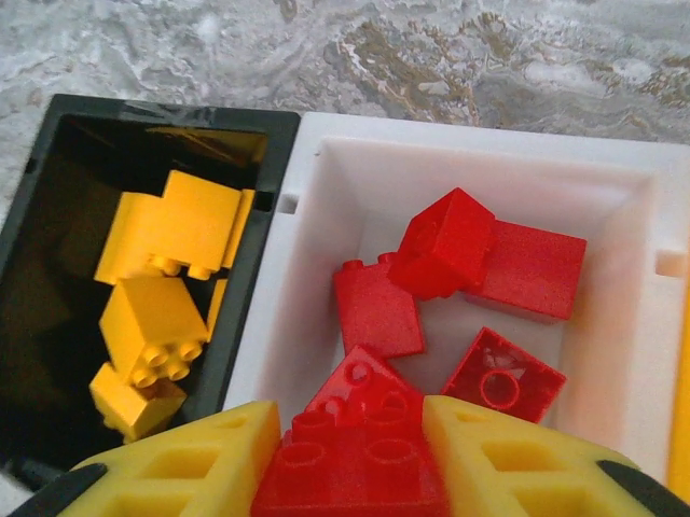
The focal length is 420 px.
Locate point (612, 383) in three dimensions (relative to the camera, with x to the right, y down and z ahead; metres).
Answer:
(0.076, 0.036, 0.119)

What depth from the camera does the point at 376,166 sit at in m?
0.154

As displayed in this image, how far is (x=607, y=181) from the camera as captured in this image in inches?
4.92

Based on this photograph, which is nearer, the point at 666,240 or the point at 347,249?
the point at 666,240

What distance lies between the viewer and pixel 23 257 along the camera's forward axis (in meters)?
0.175

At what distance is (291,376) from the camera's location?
155 millimetres

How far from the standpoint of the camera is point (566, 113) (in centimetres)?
20.4

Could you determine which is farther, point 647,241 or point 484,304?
point 484,304

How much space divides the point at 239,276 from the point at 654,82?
21.0 cm

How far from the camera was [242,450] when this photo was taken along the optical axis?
0.223 feet

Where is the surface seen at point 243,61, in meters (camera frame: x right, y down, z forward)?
(-0.064, -0.123, 0.261)

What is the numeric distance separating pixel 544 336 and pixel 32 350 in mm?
227

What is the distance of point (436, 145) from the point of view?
134mm

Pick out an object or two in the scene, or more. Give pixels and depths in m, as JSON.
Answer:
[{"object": "red lego", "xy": [356, 474], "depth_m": 0.074}, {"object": "white bin", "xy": [464, 141], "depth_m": 0.132}, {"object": "black bin", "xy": [163, 113], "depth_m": 0.164}]

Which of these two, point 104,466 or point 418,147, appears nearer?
point 104,466

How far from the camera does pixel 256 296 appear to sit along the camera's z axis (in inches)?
5.43

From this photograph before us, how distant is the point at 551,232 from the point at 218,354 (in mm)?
130

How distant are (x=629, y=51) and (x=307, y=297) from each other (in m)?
0.197
